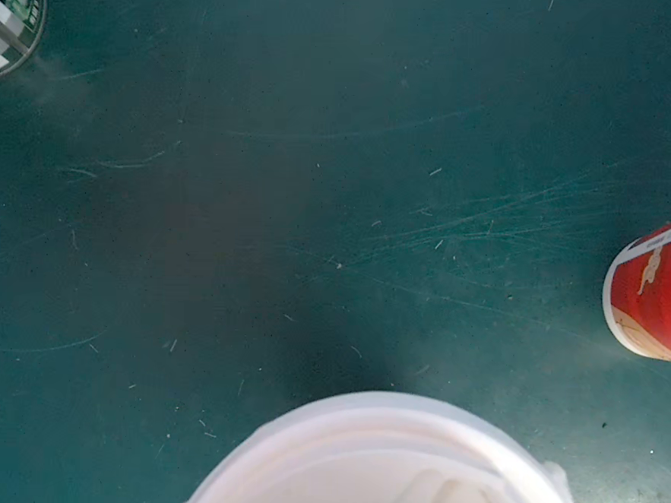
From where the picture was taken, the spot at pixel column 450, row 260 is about 26.1 centimetres away.
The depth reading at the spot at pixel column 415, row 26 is 27.6 centimetres.
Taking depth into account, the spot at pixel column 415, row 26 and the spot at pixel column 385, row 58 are 2.1 centimetres apart.
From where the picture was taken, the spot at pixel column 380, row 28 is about 27.7 centimetres away.
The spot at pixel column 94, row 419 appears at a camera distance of 26.6 centimetres.
